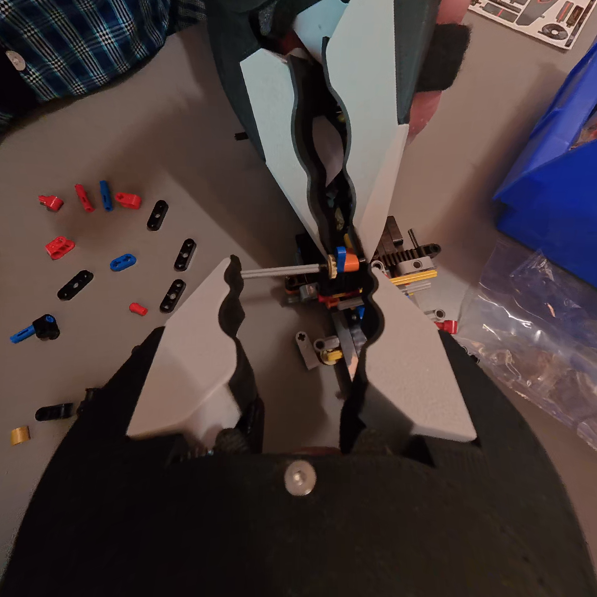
Q1. how far away is the plaid sleeve near (67,28) from the camera in this shot
In cm, please.
A1. About 18.1cm.

Q2. I need to know which of the point at (101,216) and the assembly near (344,288) is farther from the camera.
A2. The point at (101,216).

Q3. The thin grey axle near (281,269) — depth (cm)?
A3. About 14.0cm.

Q4. At what distance from the camera does the point at (472,130) appear (cm)?
A4. About 21.6cm.

Q5. Distance of the point at (368,372) from the lens (cm)?
A5. About 7.5cm.

Q6. How far is the blue bin near (575,210) from where the picture was taken (cm)?
A6. About 14.5cm.

